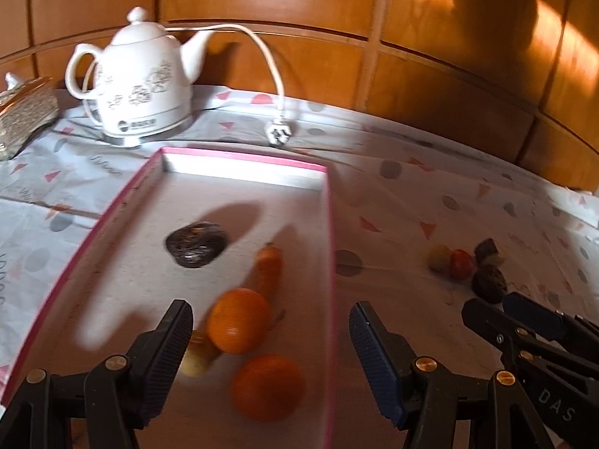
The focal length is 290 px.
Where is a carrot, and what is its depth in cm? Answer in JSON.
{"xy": [269, 270], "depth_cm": 21.2}
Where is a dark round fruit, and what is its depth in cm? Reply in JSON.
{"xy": [197, 244], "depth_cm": 20.5}
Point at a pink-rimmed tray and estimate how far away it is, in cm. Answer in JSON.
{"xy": [325, 228], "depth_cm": 24.3}
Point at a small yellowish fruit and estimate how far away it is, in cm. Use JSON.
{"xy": [198, 359], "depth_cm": 15.1}
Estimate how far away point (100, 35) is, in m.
0.429
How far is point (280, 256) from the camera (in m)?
0.220
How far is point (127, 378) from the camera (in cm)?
6.8
